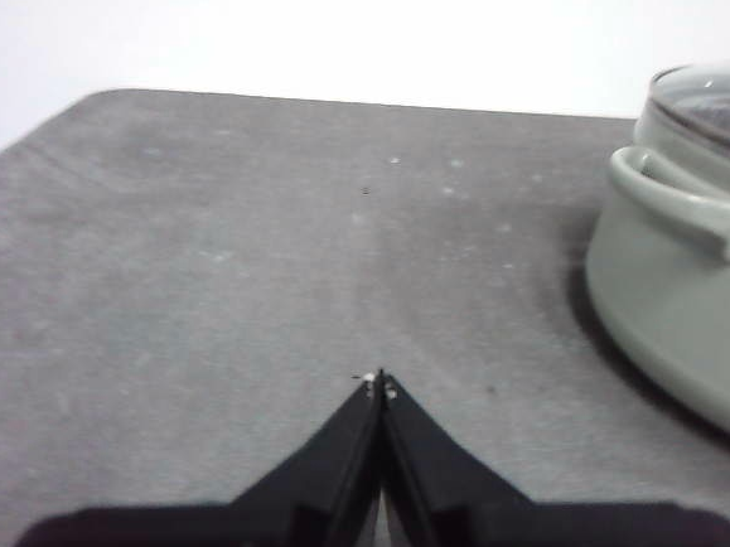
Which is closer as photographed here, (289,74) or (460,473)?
(460,473)

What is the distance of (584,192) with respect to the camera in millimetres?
550

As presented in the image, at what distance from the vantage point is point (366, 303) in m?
0.369

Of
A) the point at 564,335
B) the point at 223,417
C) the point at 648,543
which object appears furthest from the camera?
the point at 564,335

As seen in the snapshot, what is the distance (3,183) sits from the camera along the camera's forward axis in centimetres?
48.6

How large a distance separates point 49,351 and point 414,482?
0.956 feet

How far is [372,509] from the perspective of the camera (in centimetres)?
11.8

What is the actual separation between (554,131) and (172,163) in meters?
0.452

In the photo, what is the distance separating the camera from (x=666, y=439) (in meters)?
0.283

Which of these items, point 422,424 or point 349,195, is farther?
point 349,195

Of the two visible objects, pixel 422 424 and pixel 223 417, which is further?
pixel 223 417

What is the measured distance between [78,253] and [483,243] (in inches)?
11.55

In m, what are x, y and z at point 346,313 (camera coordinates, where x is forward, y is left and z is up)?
(0.359, 0.012, -0.025)

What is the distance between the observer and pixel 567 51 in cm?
72.9

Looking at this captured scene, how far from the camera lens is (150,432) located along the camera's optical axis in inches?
10.66

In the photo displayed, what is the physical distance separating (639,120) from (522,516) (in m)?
0.304

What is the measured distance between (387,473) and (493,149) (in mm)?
575

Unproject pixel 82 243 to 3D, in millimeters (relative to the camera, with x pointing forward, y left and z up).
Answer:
(411, 199, 21)

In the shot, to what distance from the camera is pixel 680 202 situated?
23.0cm

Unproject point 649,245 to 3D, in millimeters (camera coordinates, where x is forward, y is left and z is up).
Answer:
(278, -139, 14)

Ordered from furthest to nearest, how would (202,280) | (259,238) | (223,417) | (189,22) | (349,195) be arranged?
(189,22) > (349,195) > (259,238) > (202,280) > (223,417)

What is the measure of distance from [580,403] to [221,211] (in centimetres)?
30.8

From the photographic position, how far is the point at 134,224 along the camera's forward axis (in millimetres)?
437
